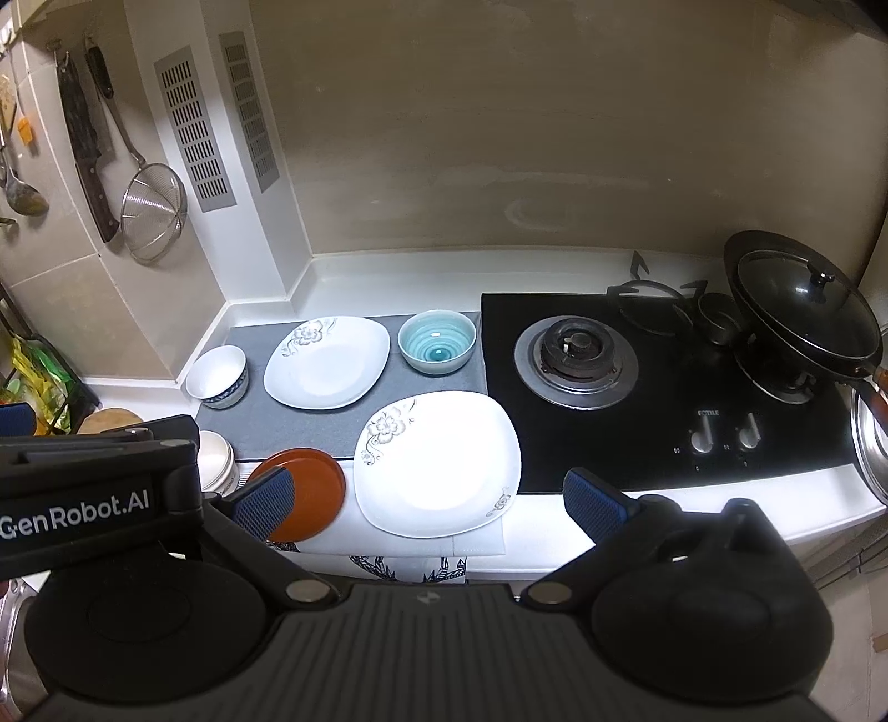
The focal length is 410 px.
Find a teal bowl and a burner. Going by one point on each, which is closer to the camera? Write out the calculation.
Teal bowl: at (436, 342), depth ≈ 68.0 cm
Burner: at (575, 362), depth ≈ 58.0 cm
Compare the depths: 58.0 < 68.0
Answer: burner
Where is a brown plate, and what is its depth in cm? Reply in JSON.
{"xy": [319, 480], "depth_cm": 52.0}
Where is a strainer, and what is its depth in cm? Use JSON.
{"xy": [155, 201], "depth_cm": 48.2}
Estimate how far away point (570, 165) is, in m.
0.644
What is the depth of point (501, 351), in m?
0.660
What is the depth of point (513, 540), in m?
0.453
